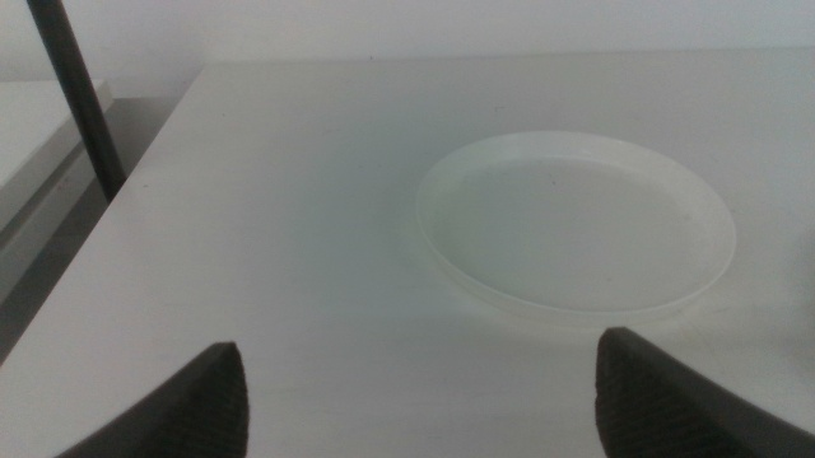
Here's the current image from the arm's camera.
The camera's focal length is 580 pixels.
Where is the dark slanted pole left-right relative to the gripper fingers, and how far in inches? left 8.7 inches
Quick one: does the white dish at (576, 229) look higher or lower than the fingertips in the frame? higher
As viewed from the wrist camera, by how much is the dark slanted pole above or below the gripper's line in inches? up 0.8 inches
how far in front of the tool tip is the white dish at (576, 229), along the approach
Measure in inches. approximately 9.5 inches
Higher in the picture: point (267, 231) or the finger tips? point (267, 231)
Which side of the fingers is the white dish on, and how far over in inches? right 4.1 inches
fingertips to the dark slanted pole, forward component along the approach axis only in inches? approximately 11.4 inches
